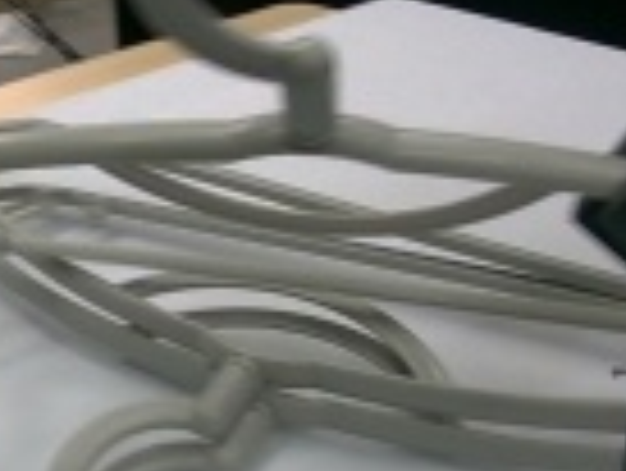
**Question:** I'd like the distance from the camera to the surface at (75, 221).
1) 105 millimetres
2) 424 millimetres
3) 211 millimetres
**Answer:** 2)

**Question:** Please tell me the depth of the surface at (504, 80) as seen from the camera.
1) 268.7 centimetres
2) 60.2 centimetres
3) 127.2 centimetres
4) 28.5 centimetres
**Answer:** 2)

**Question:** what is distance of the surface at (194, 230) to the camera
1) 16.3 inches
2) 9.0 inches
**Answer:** 1)

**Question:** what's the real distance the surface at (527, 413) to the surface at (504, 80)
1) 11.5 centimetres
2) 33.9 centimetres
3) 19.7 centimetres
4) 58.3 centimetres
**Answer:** 2)

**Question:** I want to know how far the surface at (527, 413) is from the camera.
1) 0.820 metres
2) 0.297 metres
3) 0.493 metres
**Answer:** 2)

